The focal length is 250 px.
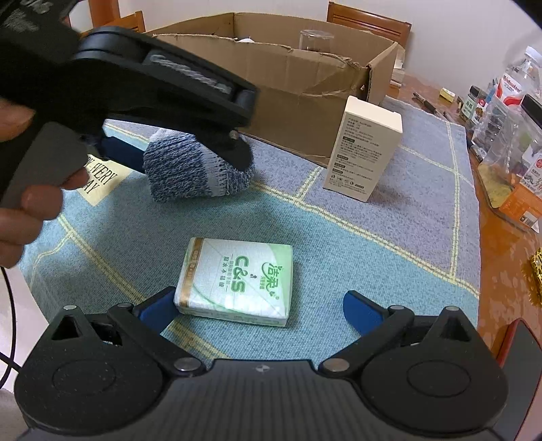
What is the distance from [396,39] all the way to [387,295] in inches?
45.99

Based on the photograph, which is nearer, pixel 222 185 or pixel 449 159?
pixel 222 185

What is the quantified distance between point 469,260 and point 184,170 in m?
0.249

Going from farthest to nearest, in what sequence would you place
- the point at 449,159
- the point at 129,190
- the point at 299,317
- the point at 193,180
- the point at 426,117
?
the point at 426,117 > the point at 449,159 > the point at 129,190 > the point at 193,180 > the point at 299,317

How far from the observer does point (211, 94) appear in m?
0.073

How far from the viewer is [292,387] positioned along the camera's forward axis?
49 mm

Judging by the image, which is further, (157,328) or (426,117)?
(426,117)

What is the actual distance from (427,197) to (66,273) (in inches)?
13.01

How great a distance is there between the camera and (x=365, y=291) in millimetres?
155

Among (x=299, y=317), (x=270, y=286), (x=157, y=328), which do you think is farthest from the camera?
(x=299, y=317)

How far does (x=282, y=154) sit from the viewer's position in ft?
0.760

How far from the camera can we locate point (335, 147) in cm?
16.9

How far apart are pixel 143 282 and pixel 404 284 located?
0.182 meters

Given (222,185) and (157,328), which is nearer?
(157,328)

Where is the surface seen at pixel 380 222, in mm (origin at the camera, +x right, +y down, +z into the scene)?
(95, -8, 189)

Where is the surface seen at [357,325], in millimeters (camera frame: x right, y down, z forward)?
(48, 47, 116)

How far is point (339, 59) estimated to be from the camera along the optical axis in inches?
5.44

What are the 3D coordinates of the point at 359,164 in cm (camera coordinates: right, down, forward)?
(7.1, -5.0, 17.2)

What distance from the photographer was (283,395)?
0.046 meters

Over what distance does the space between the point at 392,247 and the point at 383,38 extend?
29.6 cm

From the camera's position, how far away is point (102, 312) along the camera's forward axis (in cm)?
13.9

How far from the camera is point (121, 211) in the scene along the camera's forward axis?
0.622 ft

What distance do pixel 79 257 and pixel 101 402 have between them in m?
0.171
